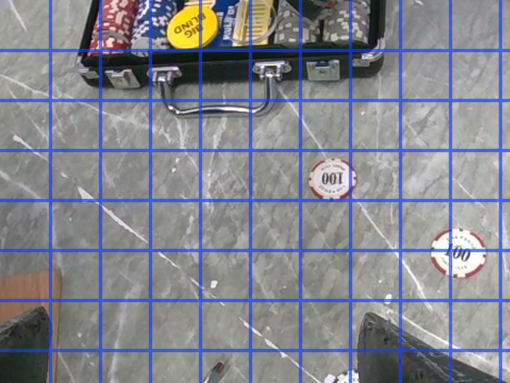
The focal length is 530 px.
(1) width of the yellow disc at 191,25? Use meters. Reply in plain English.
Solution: Around 0.049 m, I'd say.
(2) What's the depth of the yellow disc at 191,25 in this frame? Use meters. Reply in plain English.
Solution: That's 0.498 m.
